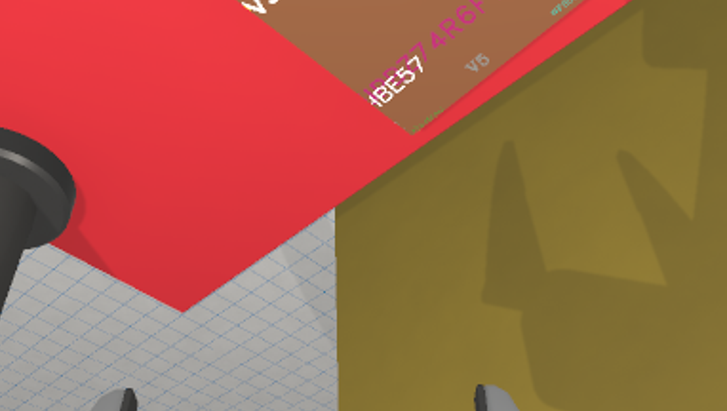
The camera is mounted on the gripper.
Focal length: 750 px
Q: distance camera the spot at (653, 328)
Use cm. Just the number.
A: 49.4
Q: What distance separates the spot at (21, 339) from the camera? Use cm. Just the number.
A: 173.7
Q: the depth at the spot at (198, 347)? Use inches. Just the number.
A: 70.3
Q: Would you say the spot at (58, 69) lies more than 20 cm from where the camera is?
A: Yes.
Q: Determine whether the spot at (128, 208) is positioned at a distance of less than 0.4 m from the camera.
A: No.
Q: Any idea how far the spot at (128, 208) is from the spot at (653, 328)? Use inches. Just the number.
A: 14.0
